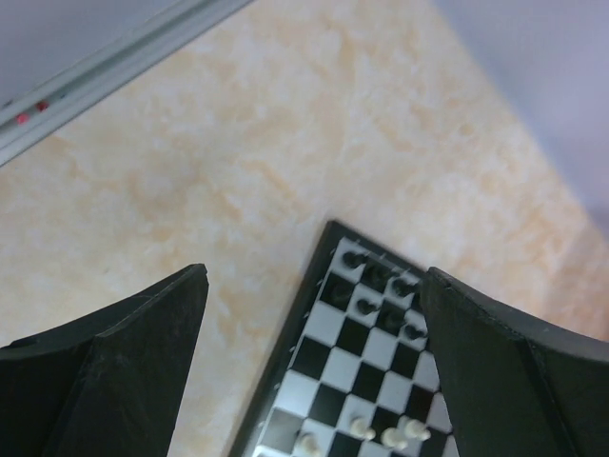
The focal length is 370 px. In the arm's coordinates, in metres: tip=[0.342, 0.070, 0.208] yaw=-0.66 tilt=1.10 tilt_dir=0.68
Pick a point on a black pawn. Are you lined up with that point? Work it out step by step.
Black pawn: at (352, 259)
Spot straight below the gripper: (222, 288)
Offset right in the picture ≈ 0.115 m
Offset up in the picture ≈ 0.028 m
Picture right, in the arm's axes = (cos(yaw), sin(yaw)) = (cos(-0.66), sin(-0.66)) = (0.790, -0.613)
Picture up, in the arm's axes = (-sin(yaw), cos(yaw)) = (0.613, 0.790)
Move = offset right · picture right + offset up · picture up = 0.115 · (0.790, -0.613) + 0.028 · (0.613, 0.790) = (0.108, -0.048) m
Target = tip + move = (0.342, 0.070) + (0.108, -0.048) = (0.450, 0.022) m
Distance to move = √(0.108² + (-0.048)²) = 0.118 m
Lined up (within 0.02 m)? 0.118 ≥ 0.02, so no
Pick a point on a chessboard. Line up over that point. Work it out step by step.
Chessboard: at (349, 385)
Spot straight below the gripper: (222, 288)
Offset right in the picture ≈ 0.116 m
Offset up in the picture ≈ -0.087 m
Picture right, in the arm's axes = (cos(yaw), sin(yaw)) = (cos(-0.66), sin(-0.66)) = (0.790, -0.613)
Picture up, in the arm's axes = (-sin(yaw), cos(yaw)) = (0.613, 0.790)
Move = offset right · picture right + offset up · picture up = 0.116 · (0.790, -0.613) + (-0.087) · (0.613, 0.790) = (0.038, -0.140) m
Target = tip + move = (0.342, 0.070) + (0.038, -0.140) = (0.380, -0.070) m
Distance to move = √(0.038² + (-0.140)²) = 0.145 m
Already lined up (within 0.02 m)? 0.145 ≥ 0.02, so no
